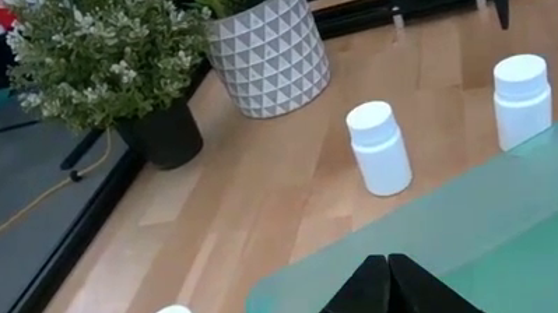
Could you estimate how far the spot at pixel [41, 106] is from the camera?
452mm
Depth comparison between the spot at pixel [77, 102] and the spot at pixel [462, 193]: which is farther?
the spot at pixel [77, 102]
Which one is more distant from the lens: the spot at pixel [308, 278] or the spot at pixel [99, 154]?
the spot at pixel [99, 154]
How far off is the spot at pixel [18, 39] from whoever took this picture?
435mm
